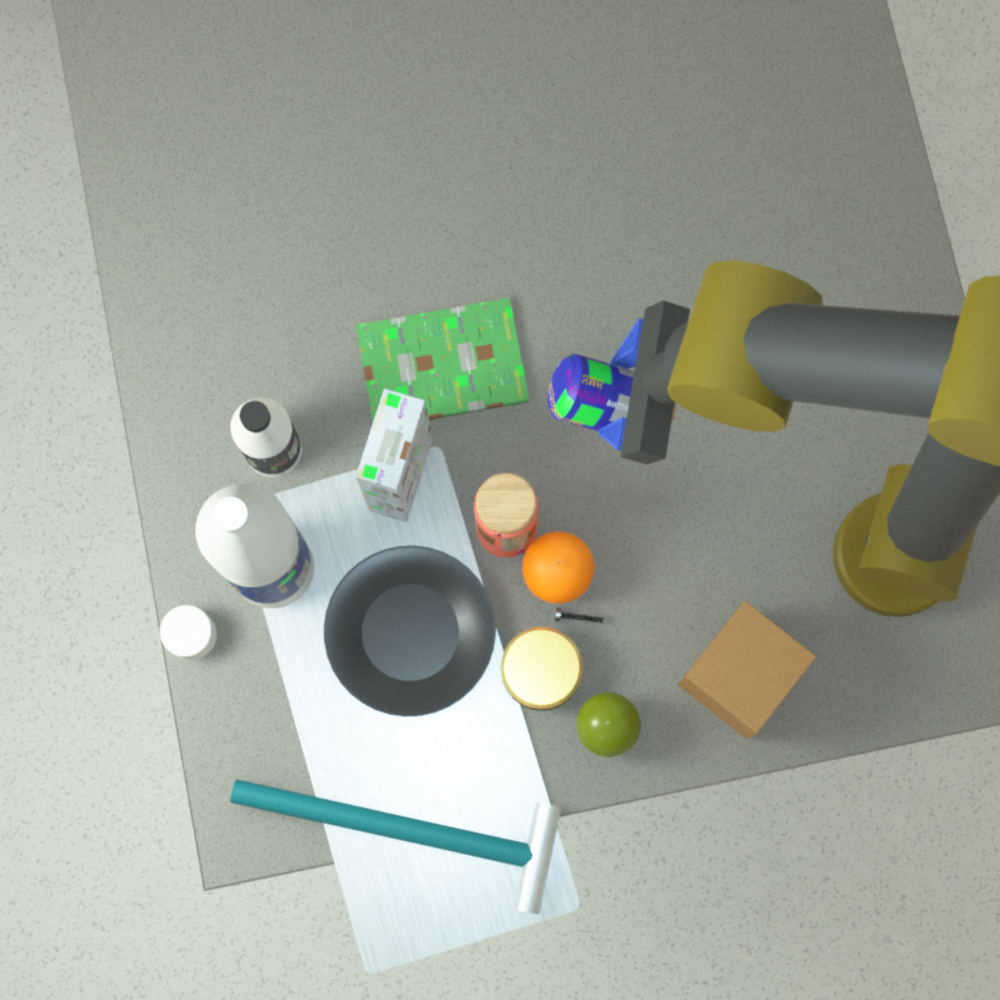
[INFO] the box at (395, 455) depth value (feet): 6.0
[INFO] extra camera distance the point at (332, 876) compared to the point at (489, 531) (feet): 3.2
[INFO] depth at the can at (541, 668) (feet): 6.3
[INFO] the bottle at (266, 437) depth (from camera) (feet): 6.2
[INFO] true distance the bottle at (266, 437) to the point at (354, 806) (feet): 1.3
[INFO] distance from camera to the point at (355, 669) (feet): 6.4
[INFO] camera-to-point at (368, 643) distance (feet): 6.5
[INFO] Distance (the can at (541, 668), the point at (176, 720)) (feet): 1.3
